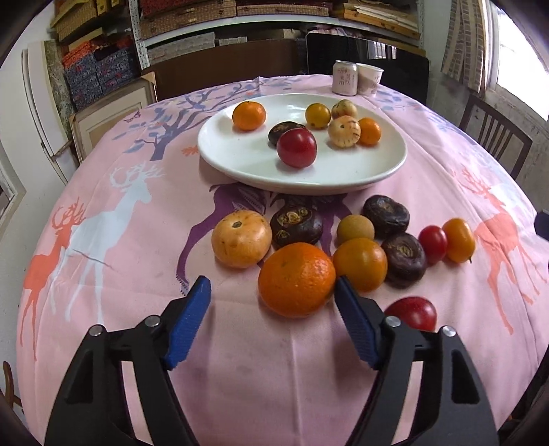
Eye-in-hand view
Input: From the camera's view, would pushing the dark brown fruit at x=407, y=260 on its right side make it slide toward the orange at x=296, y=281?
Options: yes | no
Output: yes
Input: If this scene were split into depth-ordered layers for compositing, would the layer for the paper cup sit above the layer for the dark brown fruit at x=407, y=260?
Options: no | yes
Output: no
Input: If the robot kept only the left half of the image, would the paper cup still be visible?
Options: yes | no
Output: no
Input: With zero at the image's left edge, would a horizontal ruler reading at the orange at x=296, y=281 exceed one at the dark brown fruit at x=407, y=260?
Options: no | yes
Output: no
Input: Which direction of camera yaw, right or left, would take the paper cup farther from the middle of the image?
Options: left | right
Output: left
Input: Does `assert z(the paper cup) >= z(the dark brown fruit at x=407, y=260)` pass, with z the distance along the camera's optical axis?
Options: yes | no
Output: yes
